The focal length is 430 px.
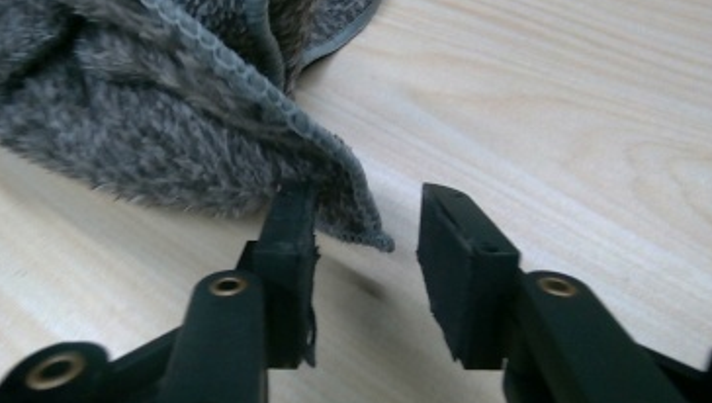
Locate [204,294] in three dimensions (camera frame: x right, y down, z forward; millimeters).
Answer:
(-24, 14, 65)

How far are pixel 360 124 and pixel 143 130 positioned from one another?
0.078 metres

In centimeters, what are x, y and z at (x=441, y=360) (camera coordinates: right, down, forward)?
(2.3, 4.4, 12.0)

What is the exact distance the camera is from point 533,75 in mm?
164

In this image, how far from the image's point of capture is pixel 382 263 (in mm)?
132

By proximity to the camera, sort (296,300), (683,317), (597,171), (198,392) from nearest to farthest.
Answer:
(198,392) → (296,300) → (683,317) → (597,171)

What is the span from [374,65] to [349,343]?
0.105 meters

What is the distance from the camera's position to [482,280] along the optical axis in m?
0.073

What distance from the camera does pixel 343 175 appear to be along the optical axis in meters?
0.096

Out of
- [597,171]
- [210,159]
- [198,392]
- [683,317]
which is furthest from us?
[597,171]

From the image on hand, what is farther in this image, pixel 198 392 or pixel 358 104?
pixel 358 104

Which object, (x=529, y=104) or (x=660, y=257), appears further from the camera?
(x=529, y=104)

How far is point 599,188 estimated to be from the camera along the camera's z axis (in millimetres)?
143

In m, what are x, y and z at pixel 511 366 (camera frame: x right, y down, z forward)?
(0.026, 0.028, 0.074)

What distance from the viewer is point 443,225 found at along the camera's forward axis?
0.086 m

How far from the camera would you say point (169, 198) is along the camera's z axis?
0.408ft

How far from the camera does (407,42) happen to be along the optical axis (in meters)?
0.173

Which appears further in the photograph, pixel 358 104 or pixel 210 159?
pixel 358 104

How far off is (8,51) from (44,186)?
0.058m

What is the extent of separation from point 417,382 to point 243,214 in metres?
0.071

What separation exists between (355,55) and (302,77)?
2.3 centimetres

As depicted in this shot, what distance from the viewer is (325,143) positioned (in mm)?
90

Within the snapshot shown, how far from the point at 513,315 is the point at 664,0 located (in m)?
0.180
